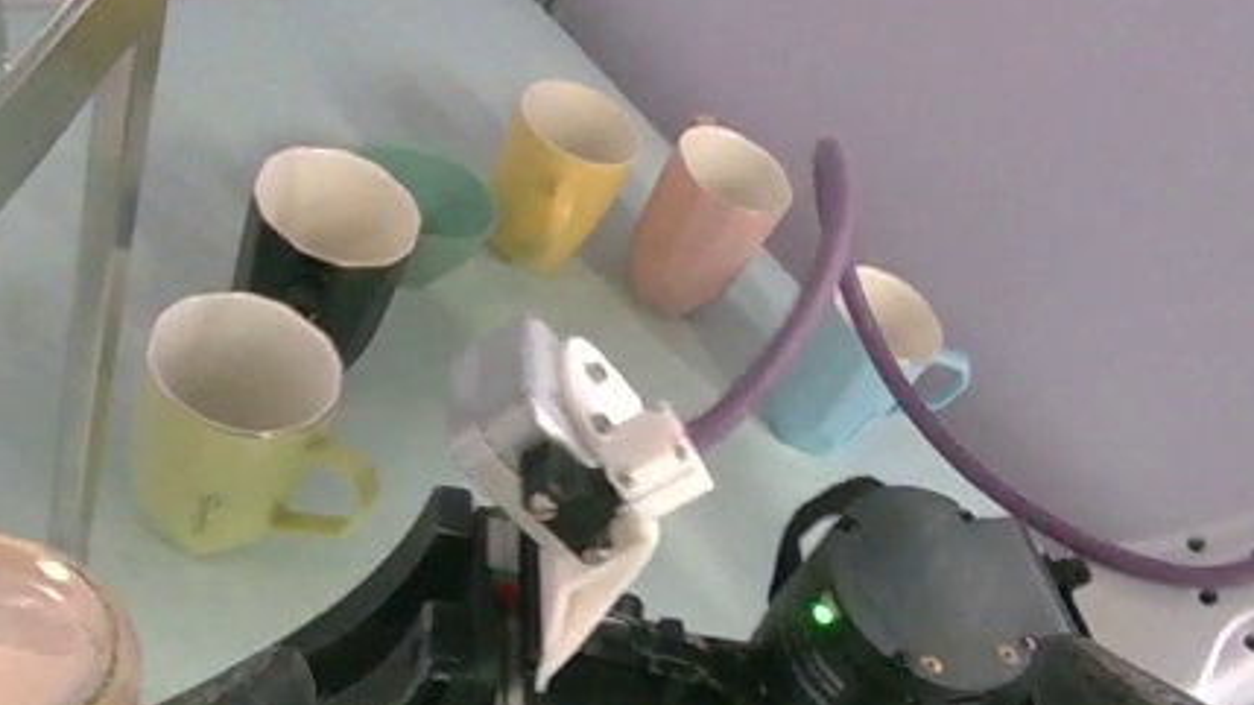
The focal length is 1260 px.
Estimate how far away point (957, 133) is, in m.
0.894
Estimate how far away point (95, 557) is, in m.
0.584
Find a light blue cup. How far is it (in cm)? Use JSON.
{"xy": [825, 405], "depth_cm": 81.2}
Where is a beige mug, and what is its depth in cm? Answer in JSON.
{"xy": [241, 367], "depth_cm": 57.5}
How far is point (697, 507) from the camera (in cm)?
78.1
